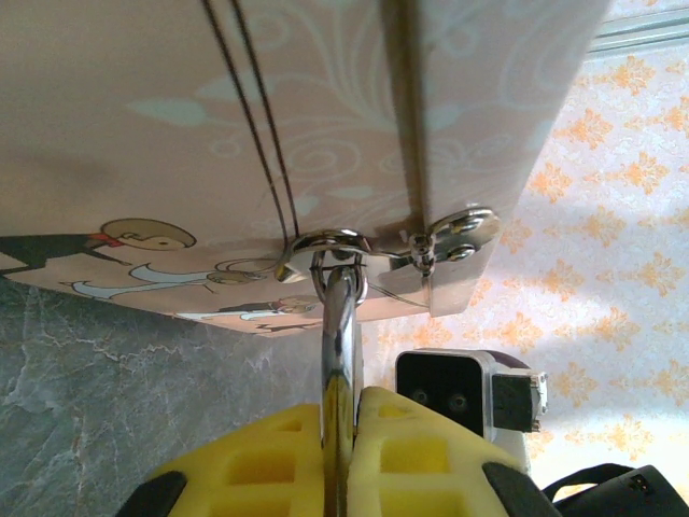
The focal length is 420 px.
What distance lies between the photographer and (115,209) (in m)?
0.062

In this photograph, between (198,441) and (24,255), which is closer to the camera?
(24,255)

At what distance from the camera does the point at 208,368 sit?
0.571 ft

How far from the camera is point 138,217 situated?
2.53 inches

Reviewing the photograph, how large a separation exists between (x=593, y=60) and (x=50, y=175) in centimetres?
75.0

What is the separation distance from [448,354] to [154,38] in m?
0.178

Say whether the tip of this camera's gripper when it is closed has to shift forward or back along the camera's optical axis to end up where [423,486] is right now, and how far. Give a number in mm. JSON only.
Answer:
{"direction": "back", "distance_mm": 35}

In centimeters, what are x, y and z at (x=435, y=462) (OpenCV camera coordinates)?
(1.6, 3.4, 7.0)

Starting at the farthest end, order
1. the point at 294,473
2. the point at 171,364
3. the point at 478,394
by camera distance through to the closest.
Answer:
the point at 478,394
the point at 171,364
the point at 294,473

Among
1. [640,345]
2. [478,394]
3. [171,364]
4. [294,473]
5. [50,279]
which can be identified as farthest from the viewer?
[640,345]

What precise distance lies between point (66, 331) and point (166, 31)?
9.7cm

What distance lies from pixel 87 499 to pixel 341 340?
0.308 feet

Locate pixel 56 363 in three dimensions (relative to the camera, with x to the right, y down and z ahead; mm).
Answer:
(-70, 26, 103)

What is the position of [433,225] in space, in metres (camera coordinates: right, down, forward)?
(0.016, -0.006, 0.074)

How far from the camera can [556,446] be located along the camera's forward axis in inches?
22.50

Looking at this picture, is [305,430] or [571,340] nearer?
[305,430]

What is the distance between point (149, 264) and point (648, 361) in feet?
2.205

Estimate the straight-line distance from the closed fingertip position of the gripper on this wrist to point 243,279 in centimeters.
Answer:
3.8

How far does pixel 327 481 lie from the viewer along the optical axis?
0.202ft

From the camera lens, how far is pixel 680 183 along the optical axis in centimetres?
57.8

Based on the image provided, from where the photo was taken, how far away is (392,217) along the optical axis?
2.78 inches

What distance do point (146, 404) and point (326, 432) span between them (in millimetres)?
92

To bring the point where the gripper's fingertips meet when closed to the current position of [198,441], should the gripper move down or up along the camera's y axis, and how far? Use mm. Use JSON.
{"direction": "down", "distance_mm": 36}

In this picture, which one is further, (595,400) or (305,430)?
(595,400)

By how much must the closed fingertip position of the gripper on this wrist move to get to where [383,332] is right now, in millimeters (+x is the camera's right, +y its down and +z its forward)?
(65, 74, 540)

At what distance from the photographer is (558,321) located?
1.935 ft

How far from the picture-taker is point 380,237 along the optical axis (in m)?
0.078
